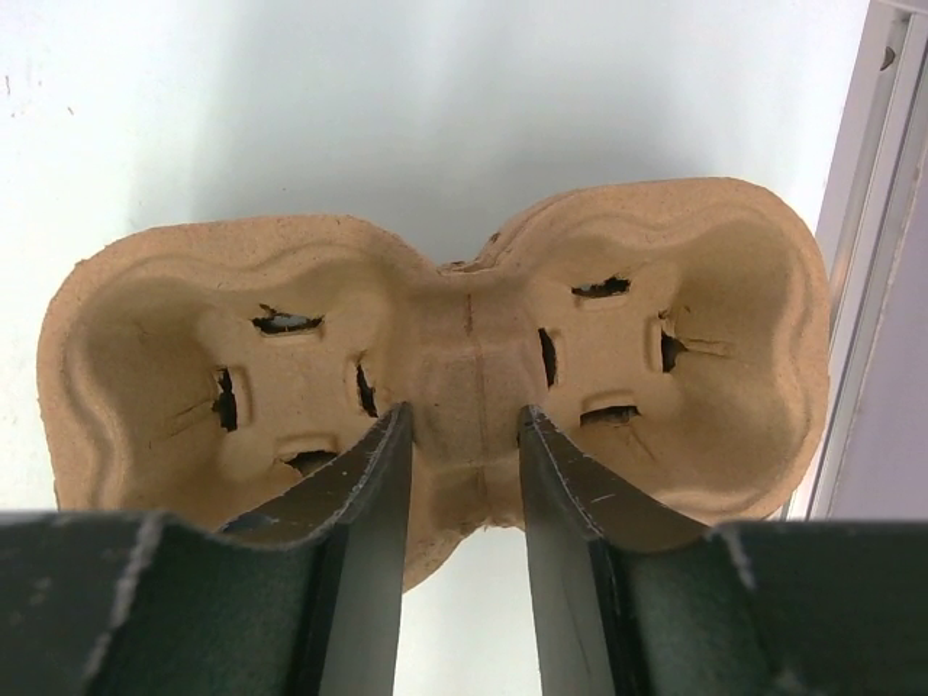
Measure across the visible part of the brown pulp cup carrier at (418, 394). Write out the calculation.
Actual span ≈ 20.8 cm
Endpoints: (45, 428), (825, 357)
Apparent span = √((825 - 45)² + (428 - 357)²) = 783 px
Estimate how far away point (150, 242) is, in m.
0.135
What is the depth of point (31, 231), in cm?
19.2
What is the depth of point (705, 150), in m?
0.221
